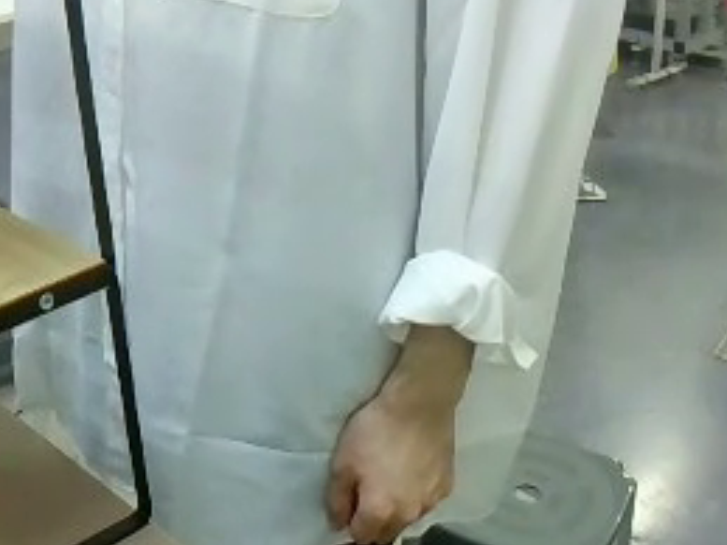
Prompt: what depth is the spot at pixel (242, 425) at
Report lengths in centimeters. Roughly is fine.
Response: It's roughly 65 cm from the lens.

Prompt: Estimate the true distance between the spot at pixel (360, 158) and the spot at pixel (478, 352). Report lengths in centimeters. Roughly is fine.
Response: Approximately 14 cm.

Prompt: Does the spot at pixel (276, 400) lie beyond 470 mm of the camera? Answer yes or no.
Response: Yes

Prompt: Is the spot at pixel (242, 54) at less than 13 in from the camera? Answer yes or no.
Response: No

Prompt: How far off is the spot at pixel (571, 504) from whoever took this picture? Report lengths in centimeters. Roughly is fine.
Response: 122 cm, roughly.

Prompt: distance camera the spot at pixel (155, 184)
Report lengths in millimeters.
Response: 612 mm or so.

